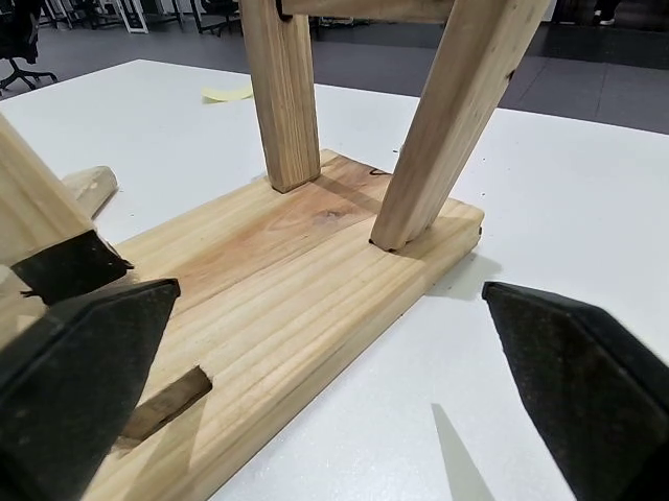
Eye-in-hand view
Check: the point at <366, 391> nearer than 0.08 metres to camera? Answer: No.
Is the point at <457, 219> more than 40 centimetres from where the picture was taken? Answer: No.
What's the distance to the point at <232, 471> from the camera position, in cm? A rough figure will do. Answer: 11 centimetres.
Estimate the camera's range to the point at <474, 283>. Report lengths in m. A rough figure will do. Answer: 0.18 metres.
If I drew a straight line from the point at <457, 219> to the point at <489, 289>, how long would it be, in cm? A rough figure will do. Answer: 10 centimetres.
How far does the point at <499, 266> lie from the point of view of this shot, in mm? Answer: 184 millimetres.
